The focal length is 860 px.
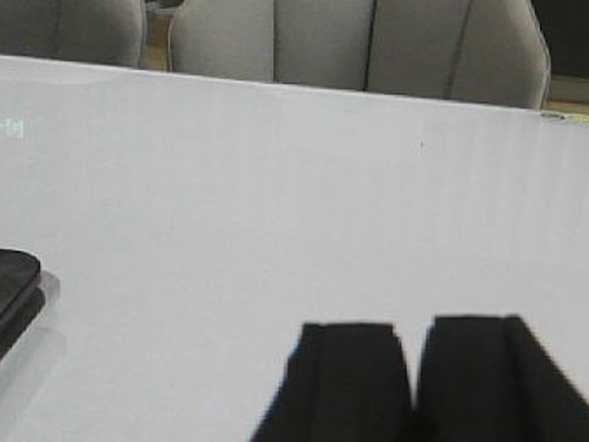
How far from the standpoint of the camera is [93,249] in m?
0.56

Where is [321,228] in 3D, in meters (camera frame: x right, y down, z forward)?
(0.019, 0.005, 0.594)

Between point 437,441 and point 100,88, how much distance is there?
0.78m

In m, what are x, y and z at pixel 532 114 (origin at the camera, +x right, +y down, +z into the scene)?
(0.236, -0.105, 0.836)

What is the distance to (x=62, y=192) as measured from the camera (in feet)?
2.06

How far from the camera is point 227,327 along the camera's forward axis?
0.48 meters

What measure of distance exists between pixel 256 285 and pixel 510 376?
0.43 meters

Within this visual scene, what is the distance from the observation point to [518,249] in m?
0.58

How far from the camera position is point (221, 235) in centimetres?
58.0

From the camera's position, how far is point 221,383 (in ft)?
1.44

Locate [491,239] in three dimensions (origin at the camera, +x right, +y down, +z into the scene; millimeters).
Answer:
(137, 13, 592)

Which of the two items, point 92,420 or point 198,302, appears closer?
point 92,420

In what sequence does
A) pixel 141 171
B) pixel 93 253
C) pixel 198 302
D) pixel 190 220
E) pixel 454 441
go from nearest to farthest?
pixel 454 441 < pixel 198 302 < pixel 93 253 < pixel 190 220 < pixel 141 171

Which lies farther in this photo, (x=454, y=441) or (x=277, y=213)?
(x=277, y=213)

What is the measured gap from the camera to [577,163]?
2.390ft

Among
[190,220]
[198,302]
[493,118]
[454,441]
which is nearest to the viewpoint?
[454,441]

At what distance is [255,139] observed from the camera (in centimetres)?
73.9

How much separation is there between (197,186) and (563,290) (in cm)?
27.3

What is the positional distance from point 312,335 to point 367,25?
106.6cm

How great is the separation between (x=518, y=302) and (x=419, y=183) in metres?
0.18

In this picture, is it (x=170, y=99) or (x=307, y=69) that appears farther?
(x=307, y=69)

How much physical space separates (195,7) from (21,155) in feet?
1.48

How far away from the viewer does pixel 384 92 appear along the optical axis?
44.84 inches
